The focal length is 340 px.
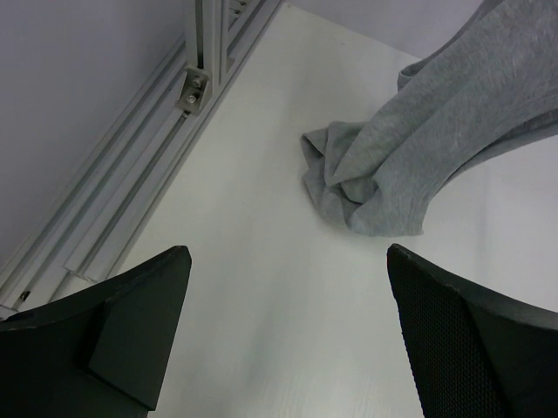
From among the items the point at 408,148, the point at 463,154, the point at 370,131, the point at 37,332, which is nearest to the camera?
the point at 37,332

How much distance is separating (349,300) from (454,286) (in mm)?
343

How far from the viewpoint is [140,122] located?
458 mm

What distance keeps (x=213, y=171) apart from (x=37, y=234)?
0.218 meters

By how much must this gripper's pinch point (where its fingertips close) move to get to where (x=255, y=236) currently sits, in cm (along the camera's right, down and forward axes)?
(-3.6, 1.5, 28.7)

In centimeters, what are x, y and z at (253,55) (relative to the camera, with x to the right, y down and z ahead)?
(-5.1, -26.1, 57.4)

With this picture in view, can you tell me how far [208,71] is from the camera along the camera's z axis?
433mm

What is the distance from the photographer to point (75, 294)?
0.302 ft

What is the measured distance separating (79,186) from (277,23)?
1.469 ft

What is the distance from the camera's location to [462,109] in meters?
0.301

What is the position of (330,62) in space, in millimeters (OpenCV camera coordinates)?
(83, -263, 605)

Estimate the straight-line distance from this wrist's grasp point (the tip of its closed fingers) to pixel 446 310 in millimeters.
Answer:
72

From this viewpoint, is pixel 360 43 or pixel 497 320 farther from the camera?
pixel 360 43

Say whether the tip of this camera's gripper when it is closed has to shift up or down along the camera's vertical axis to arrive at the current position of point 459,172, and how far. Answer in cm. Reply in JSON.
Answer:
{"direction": "up", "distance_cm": 5.3}

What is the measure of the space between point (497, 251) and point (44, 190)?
0.613m

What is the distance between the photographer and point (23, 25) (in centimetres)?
28.8

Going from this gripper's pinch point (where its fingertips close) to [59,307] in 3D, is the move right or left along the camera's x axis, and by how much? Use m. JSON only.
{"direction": "left", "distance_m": 0.055}

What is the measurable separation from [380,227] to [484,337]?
1.048ft

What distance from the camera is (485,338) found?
0.243 feet

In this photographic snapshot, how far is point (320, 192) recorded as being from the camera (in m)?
0.461

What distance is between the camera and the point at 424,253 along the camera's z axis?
47.5 centimetres

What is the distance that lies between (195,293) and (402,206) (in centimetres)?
25.0

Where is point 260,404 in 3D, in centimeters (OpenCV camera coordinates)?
(-2.4, 20.6, 35.6)

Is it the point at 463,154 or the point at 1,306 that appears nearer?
the point at 463,154

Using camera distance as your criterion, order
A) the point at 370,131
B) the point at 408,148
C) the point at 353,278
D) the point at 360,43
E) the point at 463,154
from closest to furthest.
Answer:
the point at 463,154, the point at 408,148, the point at 370,131, the point at 353,278, the point at 360,43

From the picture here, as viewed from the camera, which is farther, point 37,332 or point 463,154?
point 463,154

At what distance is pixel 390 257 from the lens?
14.7cm
